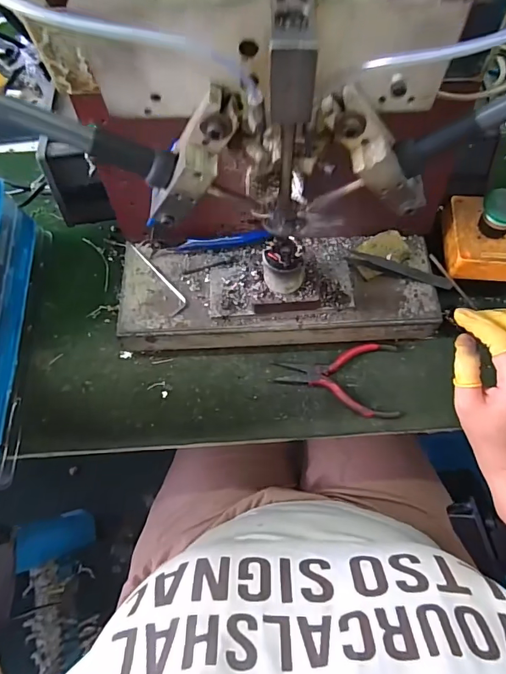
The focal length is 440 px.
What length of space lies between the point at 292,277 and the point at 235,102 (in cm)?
15.5

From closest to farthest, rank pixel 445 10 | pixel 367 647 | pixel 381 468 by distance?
pixel 445 10 < pixel 367 647 < pixel 381 468

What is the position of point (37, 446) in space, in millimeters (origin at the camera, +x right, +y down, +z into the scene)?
(-198, 98, 428)

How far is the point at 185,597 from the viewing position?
0.28 m

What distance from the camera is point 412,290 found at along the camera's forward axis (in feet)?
1.32

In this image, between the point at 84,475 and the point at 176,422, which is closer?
the point at 176,422

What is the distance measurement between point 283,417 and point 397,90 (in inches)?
11.40

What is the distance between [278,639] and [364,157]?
275 millimetres

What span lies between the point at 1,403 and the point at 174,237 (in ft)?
0.68

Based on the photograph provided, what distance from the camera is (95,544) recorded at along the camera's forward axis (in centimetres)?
112.6

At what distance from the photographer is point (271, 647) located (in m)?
0.26

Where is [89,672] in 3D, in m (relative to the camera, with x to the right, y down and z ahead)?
(-0.087, 0.179, 0.259)

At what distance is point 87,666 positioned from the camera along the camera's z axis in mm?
264

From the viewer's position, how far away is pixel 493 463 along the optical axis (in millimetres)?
376

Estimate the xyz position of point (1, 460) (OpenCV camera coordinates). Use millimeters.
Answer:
(-214, 103, 399)

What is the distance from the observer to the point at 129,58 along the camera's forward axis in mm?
209

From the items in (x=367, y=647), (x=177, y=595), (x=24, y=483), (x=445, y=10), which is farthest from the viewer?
(x=24, y=483)

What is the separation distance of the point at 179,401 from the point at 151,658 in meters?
0.21

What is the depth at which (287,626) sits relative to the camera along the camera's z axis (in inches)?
10.53

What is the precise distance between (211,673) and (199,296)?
272 millimetres

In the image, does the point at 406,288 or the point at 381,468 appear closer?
the point at 406,288

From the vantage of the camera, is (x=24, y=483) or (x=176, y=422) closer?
(x=176, y=422)

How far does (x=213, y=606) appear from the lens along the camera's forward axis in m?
0.28
